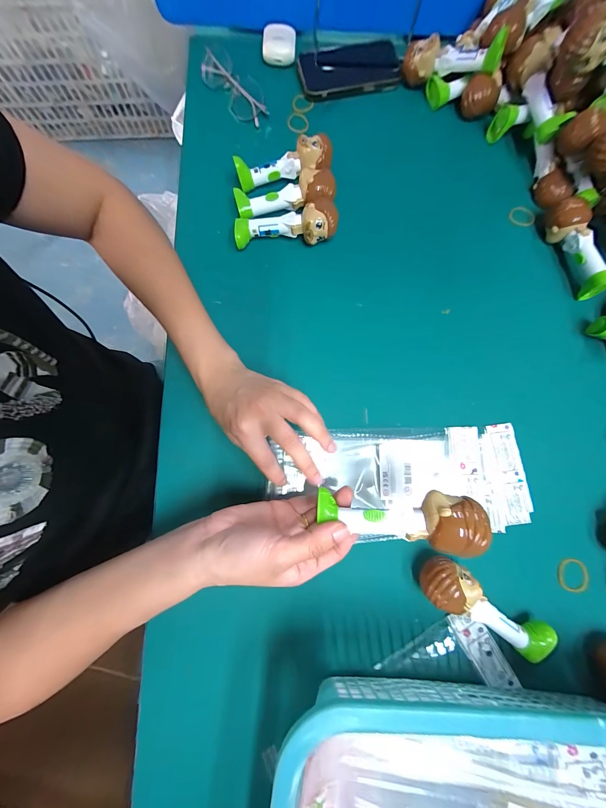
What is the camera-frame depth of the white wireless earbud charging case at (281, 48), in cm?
40.1
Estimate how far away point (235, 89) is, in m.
0.38
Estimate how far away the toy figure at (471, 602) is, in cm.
26.4
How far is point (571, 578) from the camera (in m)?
0.29
